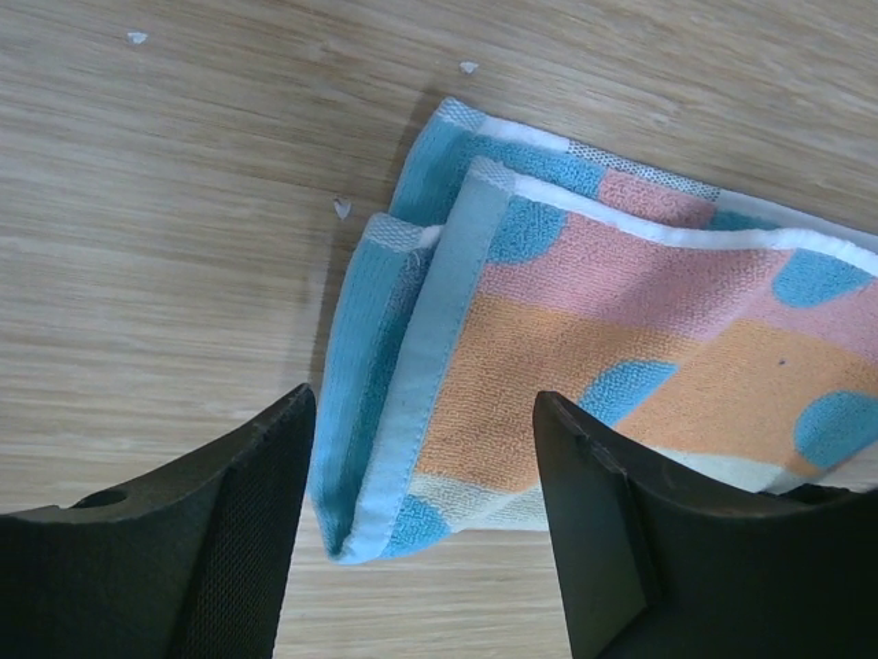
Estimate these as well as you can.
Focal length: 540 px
The towel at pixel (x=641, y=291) sideways from the fingers: how far? Use a full sentence. Answer: The off-center distance of the towel from the gripper centerline is 6.6 cm right.
Along the tool's pointing axis, how far past the tip is the towel? Use a full sentence. Answer: The axial distance from the jaws to the towel is 3.4 cm.
